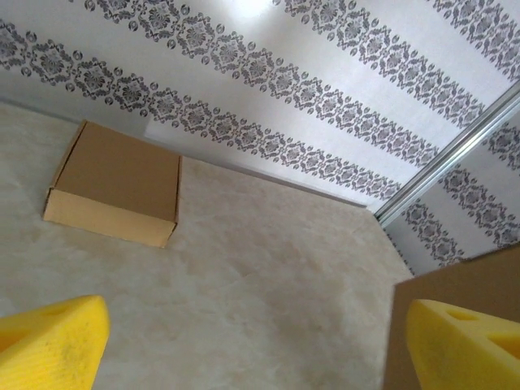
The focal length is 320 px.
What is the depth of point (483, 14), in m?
0.59
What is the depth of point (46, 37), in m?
0.46
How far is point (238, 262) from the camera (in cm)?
49.8
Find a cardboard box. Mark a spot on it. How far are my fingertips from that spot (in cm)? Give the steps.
Where the fingertips would meet: at (257, 314), depth ≈ 9.4 cm
Cardboard box: at (116, 182), depth ≈ 41.1 cm
Ahead = object depth - fingertip depth = 41.1 - 9.4 = 31.7 cm
Right of the fingertips ≈ -17.9 cm
Down from the fingertips ≈ -5.4 cm
Total distance = √(ahead² + right² + down²) = √(31.7² + (-17.9)² + (-5.4)²) = 36.8 cm
